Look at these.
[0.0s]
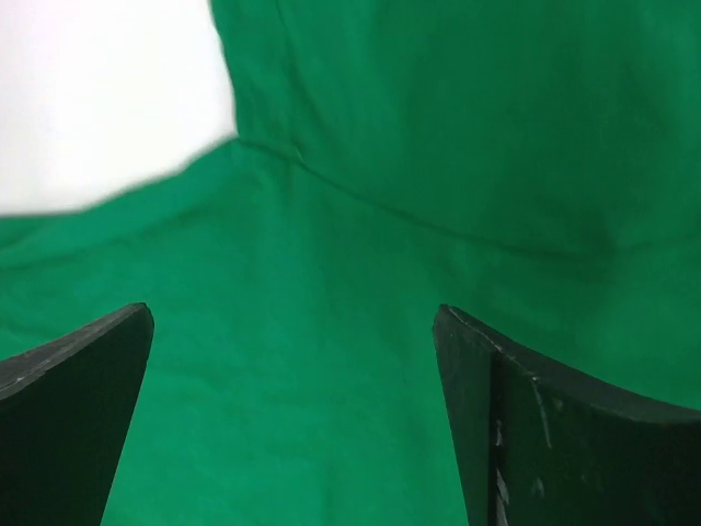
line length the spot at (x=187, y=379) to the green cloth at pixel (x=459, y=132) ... 0.177 m
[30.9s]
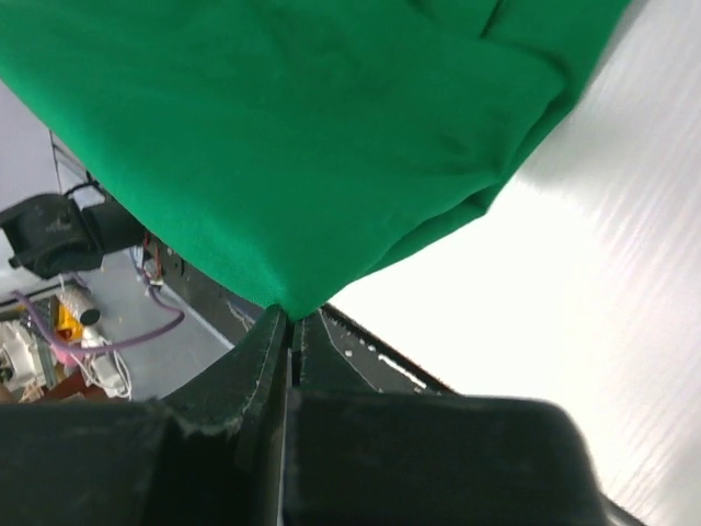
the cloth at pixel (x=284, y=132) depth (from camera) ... 0.188 m
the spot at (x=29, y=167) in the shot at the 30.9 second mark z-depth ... 0.717 m
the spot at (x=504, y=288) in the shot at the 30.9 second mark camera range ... 0.279 m
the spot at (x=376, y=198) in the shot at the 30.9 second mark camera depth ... 0.171 m
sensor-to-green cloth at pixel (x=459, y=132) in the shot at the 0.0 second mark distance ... 0.169 m
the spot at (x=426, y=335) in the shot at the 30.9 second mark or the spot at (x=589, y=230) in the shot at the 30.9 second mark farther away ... the spot at (x=426, y=335) in the shot at the 30.9 second mark
